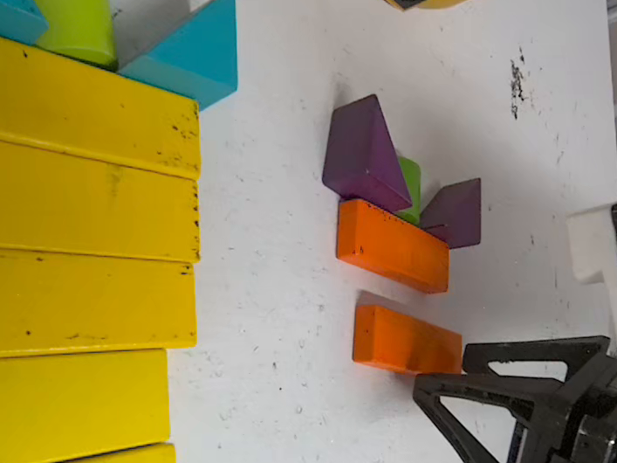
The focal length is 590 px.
<question>What distance is the green cylinder near column 70, row 5 from the camera at?</question>
<answer>0.203 m.</answer>
<question>Straight-line distance, the point at column 511, row 49 to the green cylinder near column 70, row 5?</question>
<answer>That's roughly 0.407 m.</answer>
<question>Nearer to camera: the point at column 440, row 41, or the point at column 188, row 23?</question>
<answer>Closer: the point at column 188, row 23</answer>
<question>Tell me if the point at column 293, row 438 is farther away than the point at column 23, row 323.</question>
<answer>Yes</answer>
<question>Tell me how much more distant the point at column 511, row 49 is than the point at column 129, row 238.</question>
<answer>0.309 m.</answer>
<question>Report the depth value at the point at column 136, row 293.</question>
<answer>Roughly 0.203 m.</answer>
<question>Work out how far the point at column 129, row 238 is from the point at column 136, row 293.</question>
<answer>Around 0.017 m, point to point.</answer>
